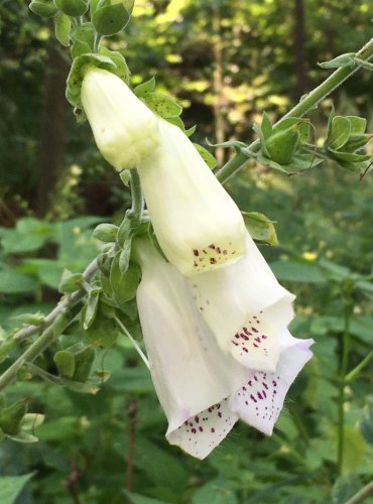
How far away from the viewer does the surface at (249,280) sit?
Answer:
49.5 centimeters.
How far is the surface at (229,220) from the green stem at (343,383)?
Answer:
35.5 centimeters.
In terms of distance to the camera, which is greater: the green stem at (343,383) or the surface at (267,353)?
Answer:
The green stem at (343,383).
Do you think the surface at (229,220) or the green leaf at (297,272) is closer to the camera?
Answer:
The surface at (229,220).
